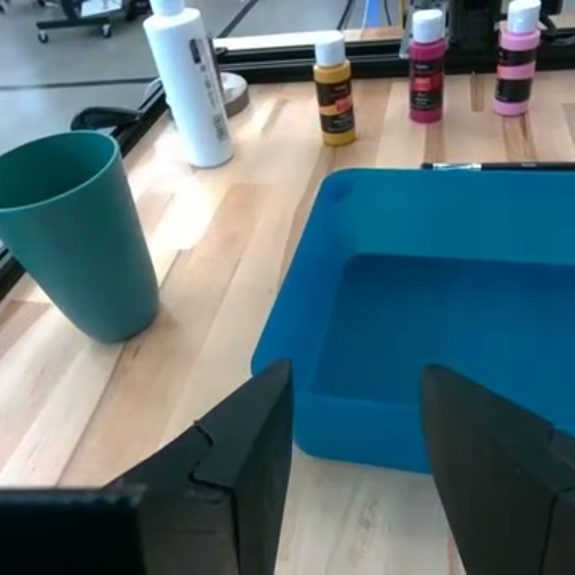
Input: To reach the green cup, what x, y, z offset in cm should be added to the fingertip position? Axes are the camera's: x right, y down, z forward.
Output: (-14.5, -6.0, 17.1)
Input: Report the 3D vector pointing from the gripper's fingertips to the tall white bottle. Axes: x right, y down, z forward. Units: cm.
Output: (-12.2, -23.5, 31.6)
